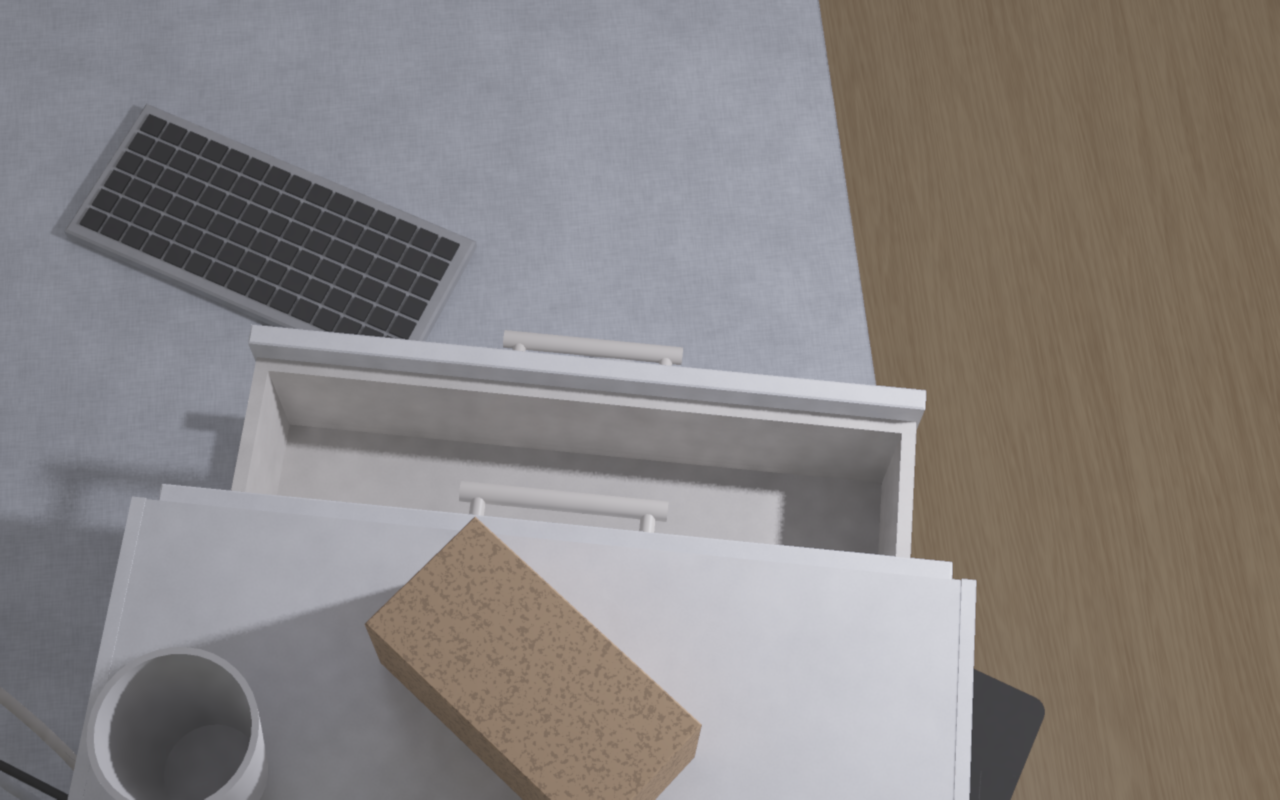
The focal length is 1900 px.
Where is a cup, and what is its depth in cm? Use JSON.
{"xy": [178, 730], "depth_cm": 88.1}
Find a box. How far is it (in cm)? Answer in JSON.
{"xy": [529, 678], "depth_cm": 83.5}
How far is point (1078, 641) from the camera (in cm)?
232.4
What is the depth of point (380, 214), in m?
1.521
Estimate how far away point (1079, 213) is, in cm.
255.0
